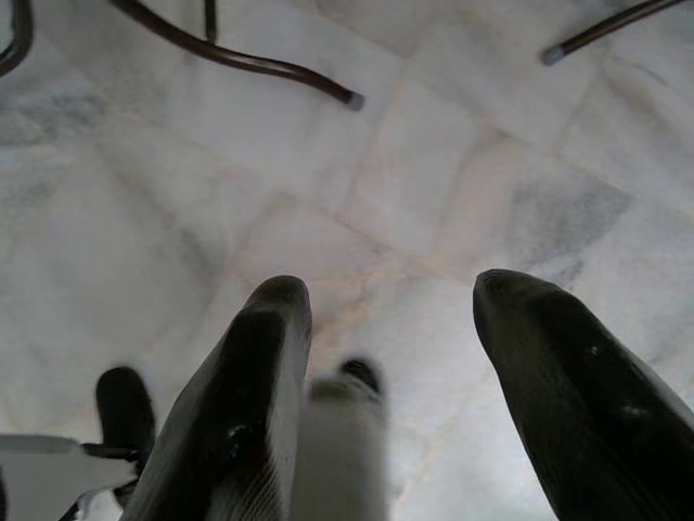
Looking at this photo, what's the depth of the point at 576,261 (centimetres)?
66.7 centimetres

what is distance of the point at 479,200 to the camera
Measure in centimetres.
68.1 centimetres

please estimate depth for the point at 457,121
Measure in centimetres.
70.2 centimetres

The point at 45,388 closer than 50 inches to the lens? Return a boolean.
True

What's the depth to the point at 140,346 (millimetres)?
648 millimetres

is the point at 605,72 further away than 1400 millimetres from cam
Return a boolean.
False

